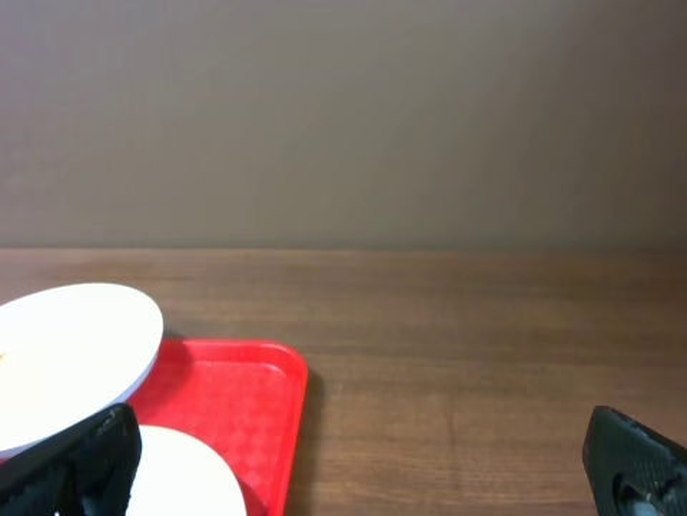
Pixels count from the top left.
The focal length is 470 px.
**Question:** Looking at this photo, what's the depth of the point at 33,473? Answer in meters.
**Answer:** 0.068 m

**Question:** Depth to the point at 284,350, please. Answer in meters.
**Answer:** 0.402 m

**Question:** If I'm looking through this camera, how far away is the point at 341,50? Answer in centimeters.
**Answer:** 52.7 cm

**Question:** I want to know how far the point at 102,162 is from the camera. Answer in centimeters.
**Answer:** 60.1 cm

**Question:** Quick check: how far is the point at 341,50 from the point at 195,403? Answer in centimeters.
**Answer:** 40.1 cm

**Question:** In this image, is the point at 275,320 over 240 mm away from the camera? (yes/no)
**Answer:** Yes

